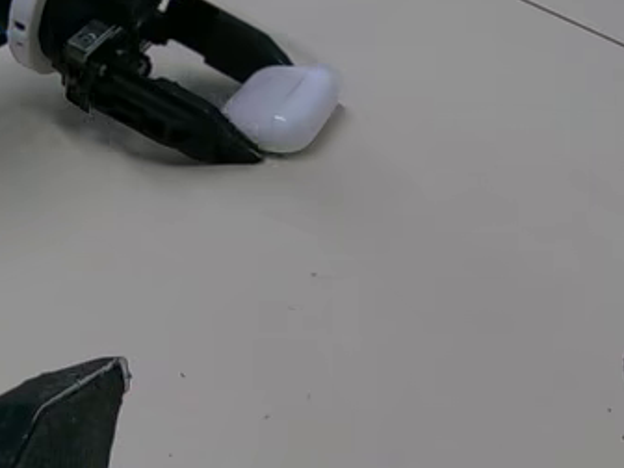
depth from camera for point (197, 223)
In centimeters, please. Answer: Point (197, 223) sits about 28.4 cm away.
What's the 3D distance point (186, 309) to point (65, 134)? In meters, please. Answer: It's about 0.143 m.
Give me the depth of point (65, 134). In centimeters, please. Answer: 34.5 cm, roughly.
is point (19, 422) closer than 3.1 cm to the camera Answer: no
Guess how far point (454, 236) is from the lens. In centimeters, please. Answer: The depth is 25.8 cm.
